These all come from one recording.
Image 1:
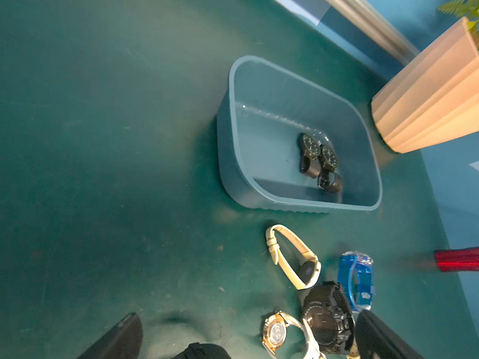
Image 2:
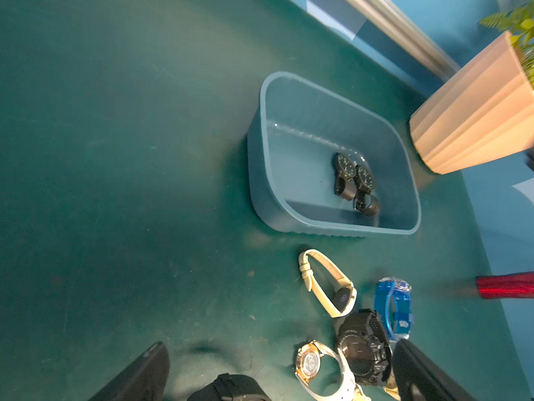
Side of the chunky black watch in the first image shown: right.
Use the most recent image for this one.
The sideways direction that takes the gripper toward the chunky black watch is right.
